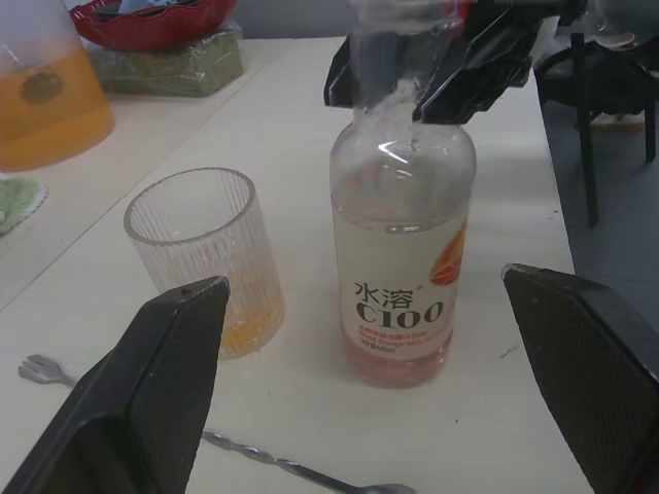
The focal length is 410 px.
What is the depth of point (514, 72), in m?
0.148
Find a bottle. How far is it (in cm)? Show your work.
Location: (402, 172)
Edges: (332, 193), (470, 193)
Apparent size = 470 - 332 = 138 px
Real size ~ 5.4 cm
Distance = focal length * real size / apparent size = 410 * 5.4 / 138 = 16.0 cm
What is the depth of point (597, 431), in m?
0.068
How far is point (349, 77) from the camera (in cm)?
15.1
